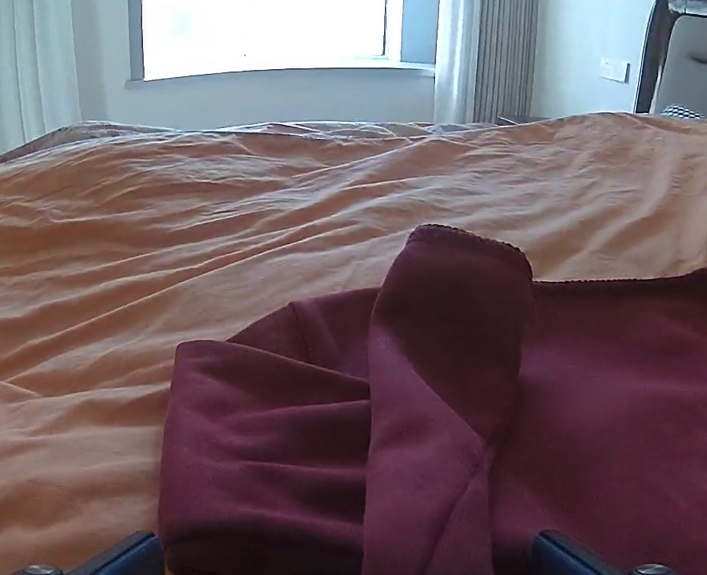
<question>depth check: the spot at <401, 15> vs the spot at <549, 230>, which is farther</question>
<answer>spot at <401, 15></answer>
<question>What's the z-distance of the spot at <131, 18> from the camera (feet)? Leave out the unit.</question>
<answer>7.6</answer>
<question>From where this photo was taken, how far away is the spot at <27, 115> (feet)? Leave out the unit.</question>
<answer>7.3</answer>
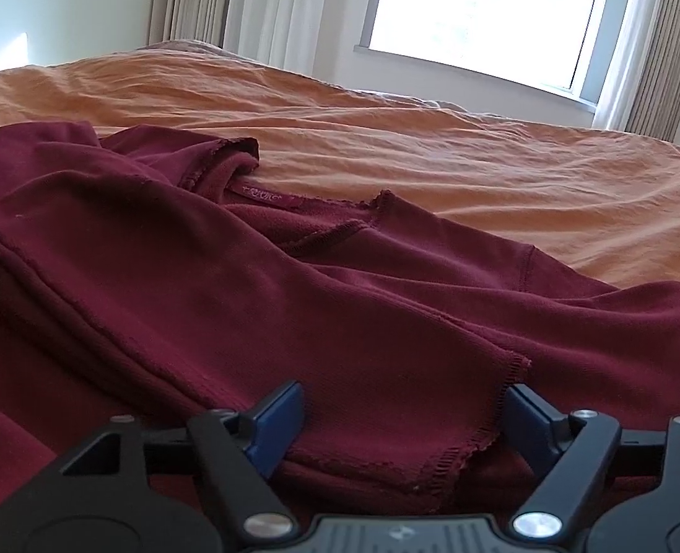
<question>depth check: the spot at <488, 493> vs the spot at <506, 158>, which is farther</question>
<answer>spot at <506, 158></answer>
<question>What's the z-distance of the spot at <640, 170> from the camera (feet)? Leave out the unit.</question>
<answer>1.7</answer>
<question>From where this photo was taken, how far away is the spot at <523, 147> (feet)? Leave out the unit.</question>
<answer>1.9</answer>
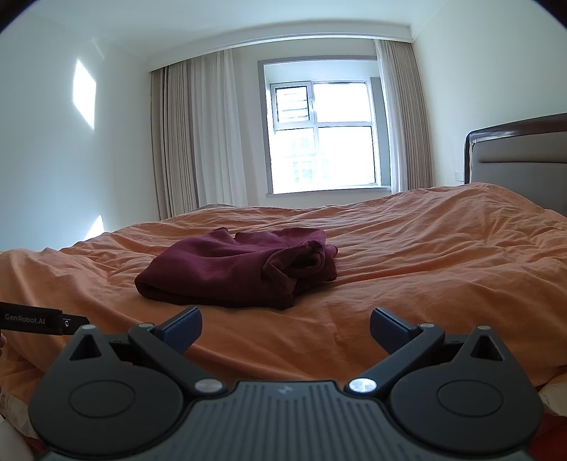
<question>What's the z-distance of the spot at <282, 359> from the camera (feet)? Leave out the unit.</question>
<answer>0.6</answer>
<question>From where this photo was taken, how far away is the spot at <346, 95> (feet)? Leave out the unit.</question>
<answer>10.4</answer>
